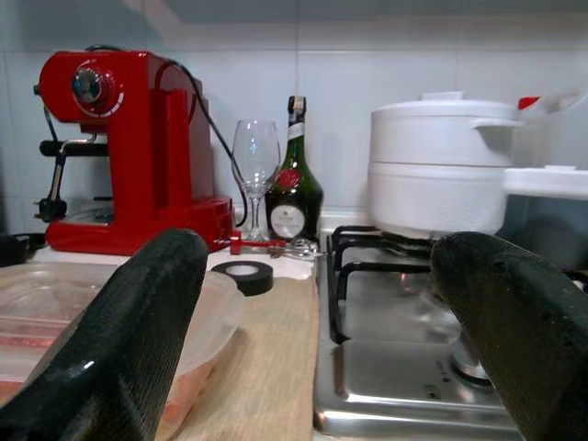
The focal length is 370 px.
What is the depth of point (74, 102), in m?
0.49
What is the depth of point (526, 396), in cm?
6.9
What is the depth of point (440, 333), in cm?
29.0
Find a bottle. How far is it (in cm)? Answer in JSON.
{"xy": [295, 197], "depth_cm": 57.1}
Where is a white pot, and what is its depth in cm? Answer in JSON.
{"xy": [442, 179], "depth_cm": 43.1}
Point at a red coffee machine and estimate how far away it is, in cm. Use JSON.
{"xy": [133, 98], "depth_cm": 48.4}
